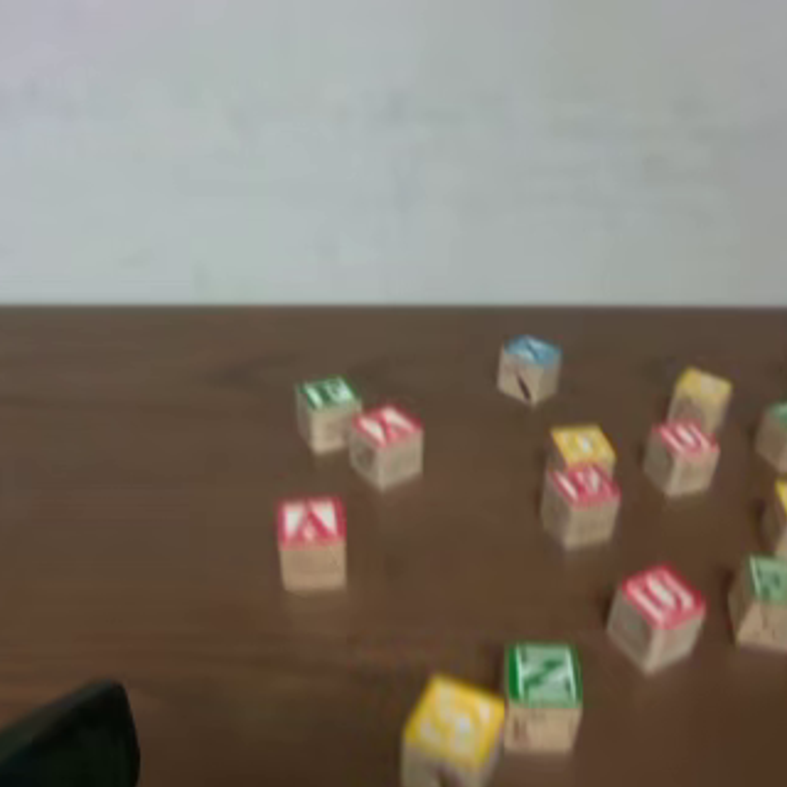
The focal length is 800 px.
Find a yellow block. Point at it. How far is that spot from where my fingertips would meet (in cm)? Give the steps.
Where the fingertips would meet: pixel (502, 727), depth ≈ 9.5 cm
Yellow block: pixel (458, 716), depth ≈ 29.7 cm
Forward = object depth - fingertip depth = 29.7 - 9.5 = 20.2 cm
Right of the fingertips ≈ -1.8 cm
Down from the fingertips ≈ 6.8 cm
Distance = √(forward² + right² + down²) = √(20.2² + (-1.8)² + 6.8²) = 21.4 cm
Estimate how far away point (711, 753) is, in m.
0.33
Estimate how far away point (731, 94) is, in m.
0.58
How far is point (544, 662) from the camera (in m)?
0.32
